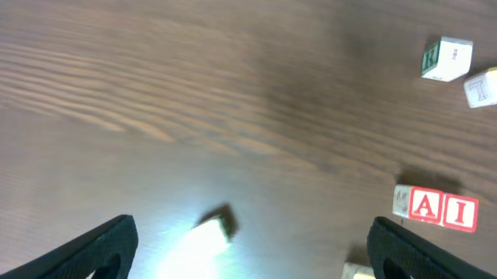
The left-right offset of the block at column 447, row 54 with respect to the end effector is 7.8 inches to the right.
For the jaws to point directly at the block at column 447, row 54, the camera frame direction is up.
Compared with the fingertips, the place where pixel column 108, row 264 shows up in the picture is lower.
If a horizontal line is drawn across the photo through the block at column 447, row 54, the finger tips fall below it.
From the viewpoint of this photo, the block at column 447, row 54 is 9.8 inches away.
